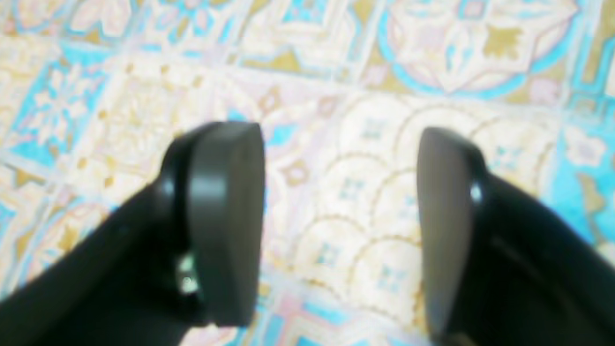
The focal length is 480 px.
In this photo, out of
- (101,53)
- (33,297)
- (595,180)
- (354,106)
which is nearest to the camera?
(33,297)

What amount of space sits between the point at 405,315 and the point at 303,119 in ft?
0.331

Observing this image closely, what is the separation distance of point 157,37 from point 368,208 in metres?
0.191

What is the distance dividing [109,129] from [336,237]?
173 millimetres

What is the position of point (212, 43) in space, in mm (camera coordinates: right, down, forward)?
(-53, -73, 278)

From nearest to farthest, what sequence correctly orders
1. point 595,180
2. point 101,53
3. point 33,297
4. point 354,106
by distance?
point 33,297 → point 595,180 → point 354,106 → point 101,53

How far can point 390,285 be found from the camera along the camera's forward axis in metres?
0.176

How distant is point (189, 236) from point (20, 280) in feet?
0.837

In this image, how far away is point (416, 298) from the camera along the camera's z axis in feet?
0.557

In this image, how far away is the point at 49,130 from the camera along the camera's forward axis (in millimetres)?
330

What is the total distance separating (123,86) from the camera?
30.5 centimetres

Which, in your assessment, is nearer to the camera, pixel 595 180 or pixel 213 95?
pixel 595 180

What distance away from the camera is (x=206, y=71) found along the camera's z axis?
27.2 centimetres

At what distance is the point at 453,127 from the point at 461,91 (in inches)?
0.63

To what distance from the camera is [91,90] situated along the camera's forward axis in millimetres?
322

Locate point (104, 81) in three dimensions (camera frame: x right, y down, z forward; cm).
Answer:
(-12.9, -5.8, 31.7)

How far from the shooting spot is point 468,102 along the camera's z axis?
0.188 meters

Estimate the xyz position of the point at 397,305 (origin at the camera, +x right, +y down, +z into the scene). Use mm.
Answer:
(33, 48, 172)

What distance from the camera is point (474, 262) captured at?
82mm

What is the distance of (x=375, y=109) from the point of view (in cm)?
20.8

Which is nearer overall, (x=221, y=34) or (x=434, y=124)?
(x=434, y=124)

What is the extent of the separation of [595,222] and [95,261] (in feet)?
0.480

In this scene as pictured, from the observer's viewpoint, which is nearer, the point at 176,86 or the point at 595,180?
the point at 595,180
